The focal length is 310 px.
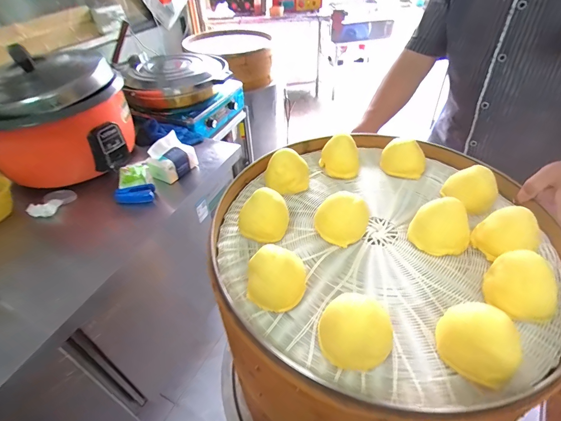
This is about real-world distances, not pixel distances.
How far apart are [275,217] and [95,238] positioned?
2.434ft

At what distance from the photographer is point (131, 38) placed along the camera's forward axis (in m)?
1.455

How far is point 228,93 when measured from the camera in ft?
4.476

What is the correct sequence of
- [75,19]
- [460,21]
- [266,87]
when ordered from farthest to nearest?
[266,87], [75,19], [460,21]

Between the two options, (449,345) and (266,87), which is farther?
(266,87)

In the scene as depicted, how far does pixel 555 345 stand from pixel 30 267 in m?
1.123

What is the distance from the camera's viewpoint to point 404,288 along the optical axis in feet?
1.323

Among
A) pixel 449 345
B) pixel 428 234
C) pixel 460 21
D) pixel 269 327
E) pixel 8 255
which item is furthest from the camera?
pixel 8 255

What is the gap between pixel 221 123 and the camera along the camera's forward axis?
136.5 cm

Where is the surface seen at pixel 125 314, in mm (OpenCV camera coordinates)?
(-418, 278, 837)

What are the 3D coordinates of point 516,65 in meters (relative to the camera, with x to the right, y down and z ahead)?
(0.471, -0.288, 0.619)

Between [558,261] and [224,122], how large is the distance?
123.8cm

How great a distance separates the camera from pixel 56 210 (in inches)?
34.43

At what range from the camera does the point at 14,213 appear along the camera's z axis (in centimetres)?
81.4

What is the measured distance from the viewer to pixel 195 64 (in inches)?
53.94

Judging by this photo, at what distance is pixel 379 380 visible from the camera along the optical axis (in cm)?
32.1

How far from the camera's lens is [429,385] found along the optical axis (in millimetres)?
317

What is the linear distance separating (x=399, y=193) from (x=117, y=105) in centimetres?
79.8

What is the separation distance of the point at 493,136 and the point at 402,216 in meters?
0.385

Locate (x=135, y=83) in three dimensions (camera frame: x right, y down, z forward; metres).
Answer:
(-0.588, -0.516, 1.260)

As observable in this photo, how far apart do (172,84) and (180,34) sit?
2.261 feet

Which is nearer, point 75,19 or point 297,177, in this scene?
point 297,177

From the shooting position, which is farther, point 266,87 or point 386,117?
point 266,87
